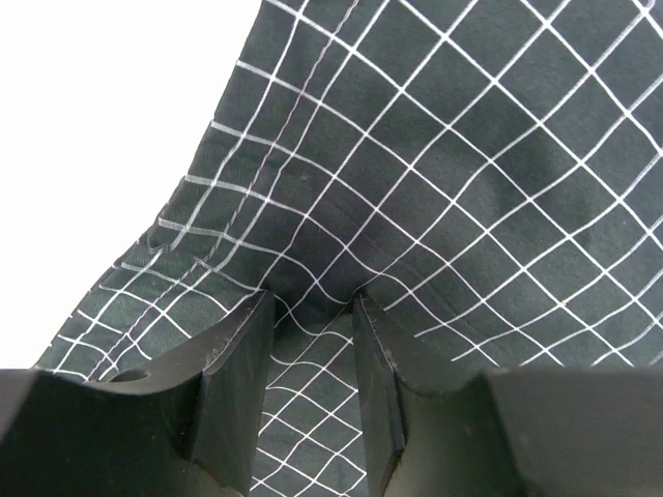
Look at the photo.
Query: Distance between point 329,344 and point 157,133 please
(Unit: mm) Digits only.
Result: 97
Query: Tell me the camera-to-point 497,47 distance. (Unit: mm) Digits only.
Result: 117
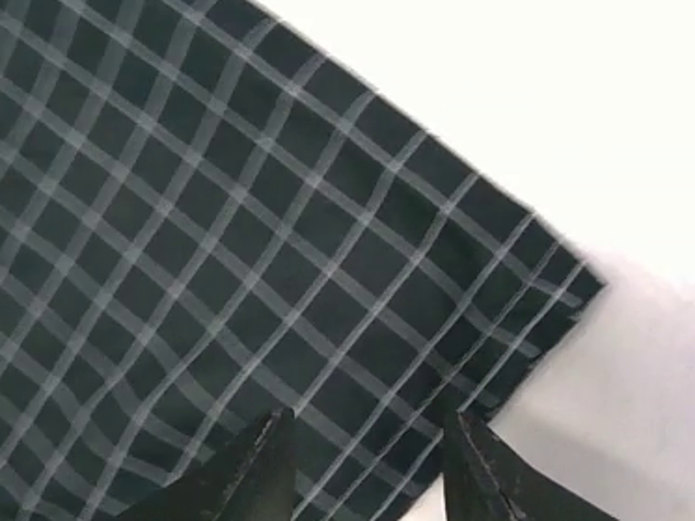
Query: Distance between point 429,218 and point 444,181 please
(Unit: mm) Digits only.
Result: 10
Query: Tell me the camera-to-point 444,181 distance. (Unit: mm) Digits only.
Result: 181
